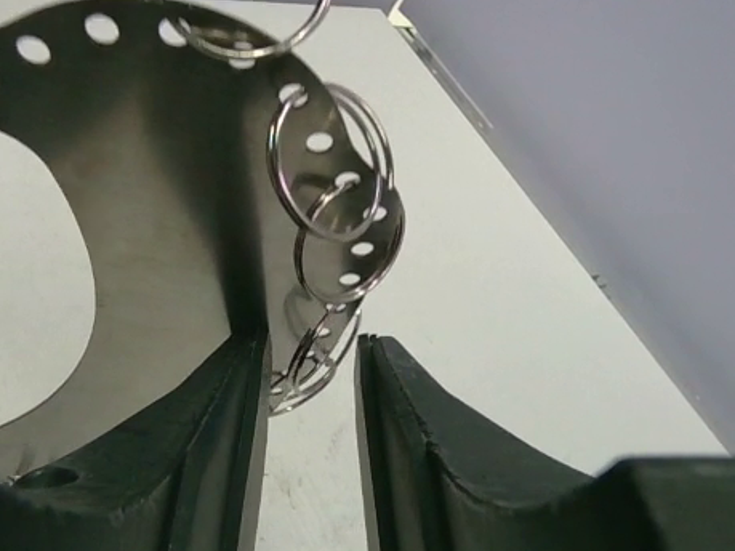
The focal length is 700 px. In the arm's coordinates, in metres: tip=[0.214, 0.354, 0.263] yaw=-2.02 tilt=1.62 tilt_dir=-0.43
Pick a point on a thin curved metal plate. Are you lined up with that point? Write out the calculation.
Thin curved metal plate: pixel (138, 116)
Spot straight below the gripper: (310, 348)
Offset right in the picture: about -0.046 m
Offset up in the picture: about 0.004 m
Picture right, in the arm's axes = (cos(yaw), sin(yaw)) = (cos(-2.02), sin(-2.02)) = (-0.434, -0.901)
Picture up, in the arm's axes = (-sin(yaw), cos(yaw)) = (0.901, -0.434)
Move = offset right * picture right + offset up * picture up = -0.046 * (-0.434, -0.901) + 0.004 * (0.901, -0.434) = (0.024, 0.040) m
Goal = tip + move = (0.214, 0.354) + (0.024, 0.040) = (0.238, 0.394) m
Distance to move = sqrt(0.024^2 + 0.040^2) = 0.047 m
Lined up (within 0.02 m)? 0.047 >= 0.02, so no
